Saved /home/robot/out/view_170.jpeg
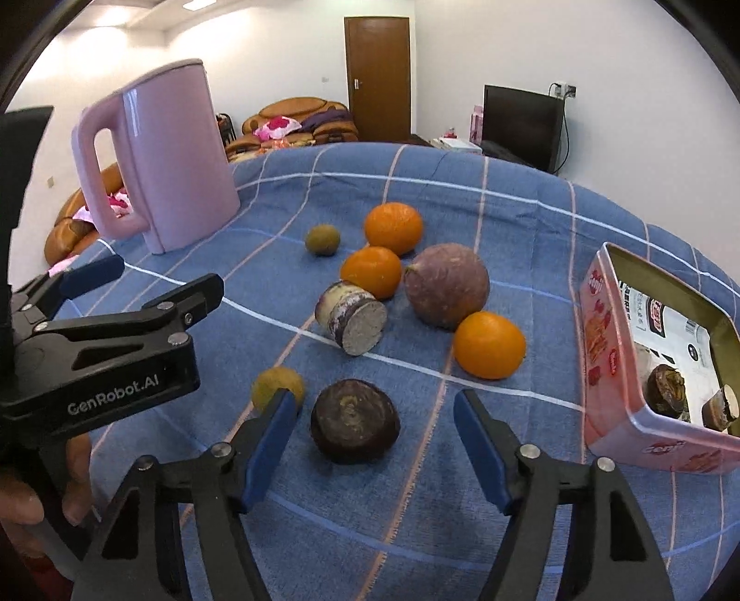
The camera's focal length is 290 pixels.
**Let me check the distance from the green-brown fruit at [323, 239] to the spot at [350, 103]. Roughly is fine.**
~417 cm.

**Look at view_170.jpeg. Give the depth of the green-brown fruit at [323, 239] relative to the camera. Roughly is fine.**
~22 cm.

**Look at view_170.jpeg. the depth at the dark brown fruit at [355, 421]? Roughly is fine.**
~11 cm.

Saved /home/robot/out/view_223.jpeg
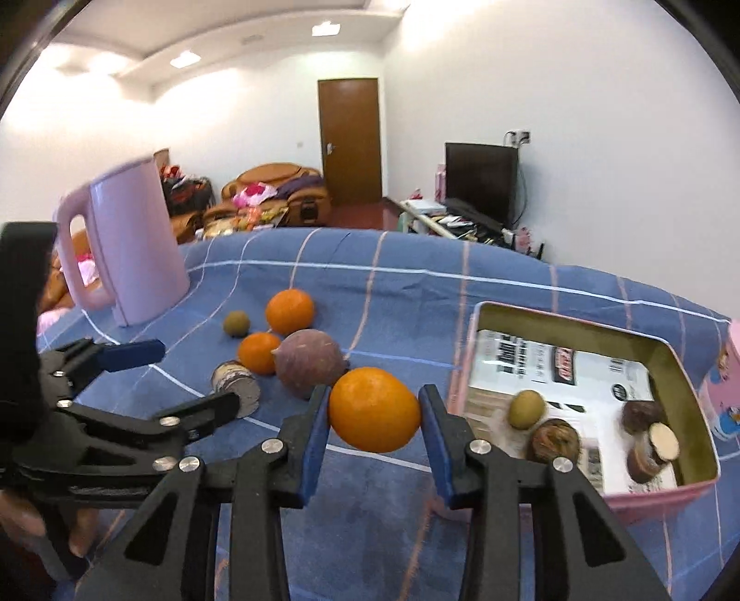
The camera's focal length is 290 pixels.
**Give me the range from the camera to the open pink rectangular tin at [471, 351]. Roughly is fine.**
~16 cm.

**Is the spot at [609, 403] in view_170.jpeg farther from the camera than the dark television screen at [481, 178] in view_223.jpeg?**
No.

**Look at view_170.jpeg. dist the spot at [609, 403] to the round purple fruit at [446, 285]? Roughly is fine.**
~11 cm.

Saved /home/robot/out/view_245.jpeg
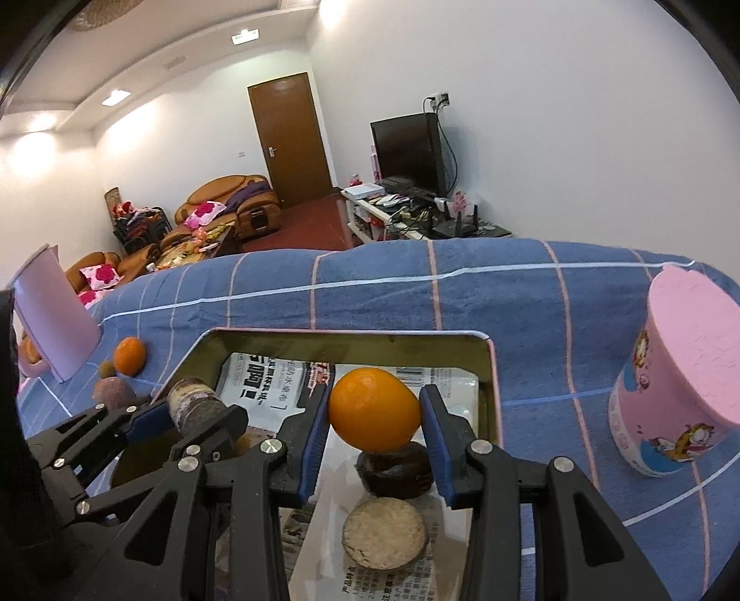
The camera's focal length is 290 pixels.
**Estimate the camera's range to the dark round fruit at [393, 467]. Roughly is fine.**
~11 cm.

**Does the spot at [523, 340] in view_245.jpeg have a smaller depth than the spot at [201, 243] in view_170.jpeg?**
Yes.

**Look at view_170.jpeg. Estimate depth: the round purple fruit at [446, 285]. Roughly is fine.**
~14 cm.

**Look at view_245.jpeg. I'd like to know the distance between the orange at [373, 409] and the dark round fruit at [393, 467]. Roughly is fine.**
~3 cm.

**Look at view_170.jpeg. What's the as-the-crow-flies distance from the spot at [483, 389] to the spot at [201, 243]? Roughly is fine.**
~30 cm.

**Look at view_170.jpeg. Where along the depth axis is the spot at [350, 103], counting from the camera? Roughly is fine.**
~314 cm.

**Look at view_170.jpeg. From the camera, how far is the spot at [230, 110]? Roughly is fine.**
~280 cm.

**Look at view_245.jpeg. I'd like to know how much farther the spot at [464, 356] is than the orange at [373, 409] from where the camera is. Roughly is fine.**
~6 cm.

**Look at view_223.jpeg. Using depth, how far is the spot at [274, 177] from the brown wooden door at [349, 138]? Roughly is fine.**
~131 cm.

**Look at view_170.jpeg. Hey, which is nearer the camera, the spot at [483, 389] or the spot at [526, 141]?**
The spot at [483, 389].

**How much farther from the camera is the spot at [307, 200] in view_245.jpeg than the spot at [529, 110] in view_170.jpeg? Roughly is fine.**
301 cm.

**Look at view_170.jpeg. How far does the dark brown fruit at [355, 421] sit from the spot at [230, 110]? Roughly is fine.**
~447 cm.

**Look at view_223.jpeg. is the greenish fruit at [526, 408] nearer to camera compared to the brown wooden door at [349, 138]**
Yes.

